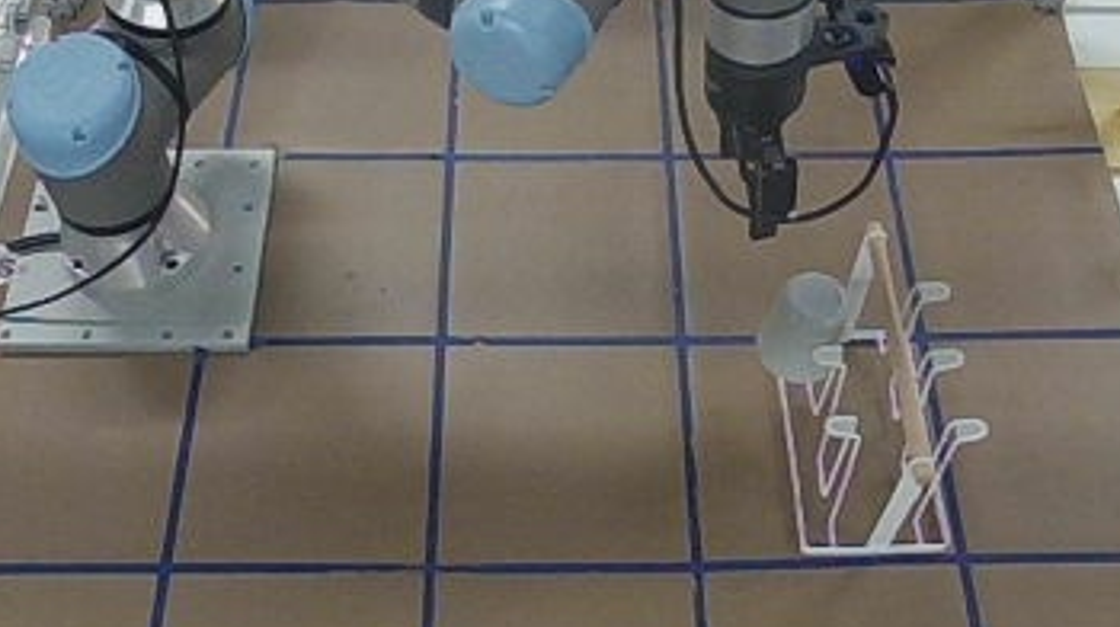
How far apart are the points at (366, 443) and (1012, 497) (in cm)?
60.4
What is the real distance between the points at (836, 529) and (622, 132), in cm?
51.2
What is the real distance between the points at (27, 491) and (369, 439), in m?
0.319
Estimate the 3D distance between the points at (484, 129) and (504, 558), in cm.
50.9
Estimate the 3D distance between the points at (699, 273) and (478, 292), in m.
0.229
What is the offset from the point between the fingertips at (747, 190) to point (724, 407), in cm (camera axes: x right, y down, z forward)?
0.6, 18.1, 16.8
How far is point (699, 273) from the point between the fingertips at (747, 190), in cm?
24.8
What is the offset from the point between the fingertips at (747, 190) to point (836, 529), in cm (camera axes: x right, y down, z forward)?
9.6, 29.0, 9.1
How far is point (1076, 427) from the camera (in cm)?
112.3
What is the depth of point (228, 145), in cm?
129.4
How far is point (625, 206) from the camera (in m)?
1.262
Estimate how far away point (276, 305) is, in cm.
120.3
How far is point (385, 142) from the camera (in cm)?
130.3
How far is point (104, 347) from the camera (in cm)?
117.7
